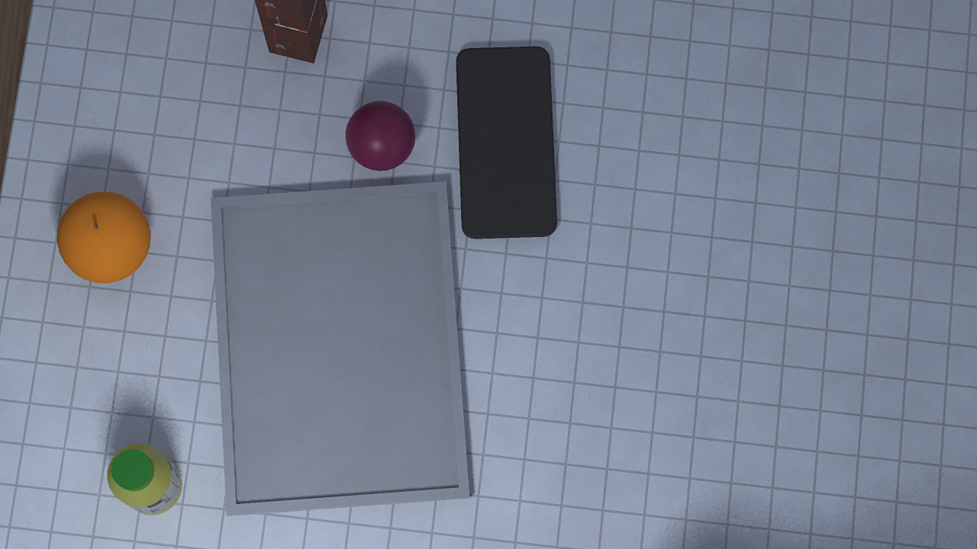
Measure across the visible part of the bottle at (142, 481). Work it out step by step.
Physical span ≈ 4.6 cm
Edges: (124, 503), (165, 456)
Apparent span = √((165 − 124)² + (503 − 456)²) = 62 px
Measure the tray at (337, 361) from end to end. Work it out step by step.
Physical span ≈ 25.7 cm
Edges: (325, 190), (348, 506)
Apparent span = √((348 − 325)² + (506 − 190)²) = 317 px
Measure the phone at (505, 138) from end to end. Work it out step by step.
Physical span ≈ 16.1 cm
Edges: (503, 47), (509, 237)
Apparent span = √((509 − 503)² + (237 − 47)²) = 190 px
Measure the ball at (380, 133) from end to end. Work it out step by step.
Physical span ≈ 5.5 cm
Edges: (380, 101), (380, 170)
Apparent span = 170 − 101 = 69 px
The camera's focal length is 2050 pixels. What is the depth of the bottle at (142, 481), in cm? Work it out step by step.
Depth = focal length × physical span ÷ apparent span = 2050 × 4.6 ÷ 62 = 152.1 cm
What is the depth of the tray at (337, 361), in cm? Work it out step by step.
Depth = focal length × physical span ÷ apparent span = 2050 × 25.7 ÷ 317 = 166.2 cm
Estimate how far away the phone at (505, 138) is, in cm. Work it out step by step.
Depth = focal length × physical span ÷ apparent span = 2050 × 16.1 ÷ 190 = 173.7 cm
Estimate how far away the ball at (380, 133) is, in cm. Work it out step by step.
Depth = focal length × physical span ÷ apparent span = 2050 × 5.5 ÷ 69 = 163.4 cm
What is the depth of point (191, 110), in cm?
168.8
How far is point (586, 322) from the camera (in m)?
1.656
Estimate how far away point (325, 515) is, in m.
1.620
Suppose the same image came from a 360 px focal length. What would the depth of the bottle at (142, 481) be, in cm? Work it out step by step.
Depth = focal length × physical span ÷ apparent span = 360 × 4.6 ÷ 62 = 26.7 cm
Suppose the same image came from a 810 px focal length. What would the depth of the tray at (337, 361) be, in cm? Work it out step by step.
Depth = focal length × physical span ÷ apparent span = 810 × 25.7 ÷ 317 = 65.7 cm
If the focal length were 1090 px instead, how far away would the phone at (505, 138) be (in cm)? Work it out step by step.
Depth = focal length × physical span ÷ apparent span = 1090 × 16.1 ÷ 190 = 92.4 cm
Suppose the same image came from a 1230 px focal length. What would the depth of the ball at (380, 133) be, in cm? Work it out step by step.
Depth = focal length × physical span ÷ apparent span = 1230 × 5.5 ÷ 69 = 98.0 cm
